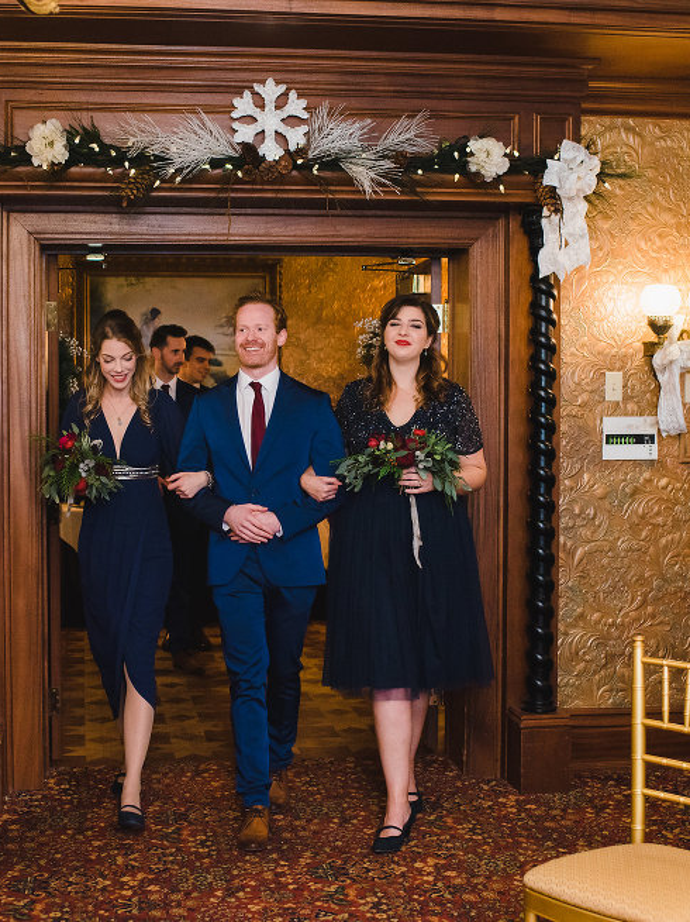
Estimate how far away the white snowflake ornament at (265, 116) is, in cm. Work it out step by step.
Edges: (271, 77), (271, 161)
Physical span: about 31.9 cm
Apparent span = 161 - 77 = 84 px
Focal length: about 1090 px
Depth = focal length * physical span / apparent span = 1090 * 31.9 / 84 = 413.9 cm
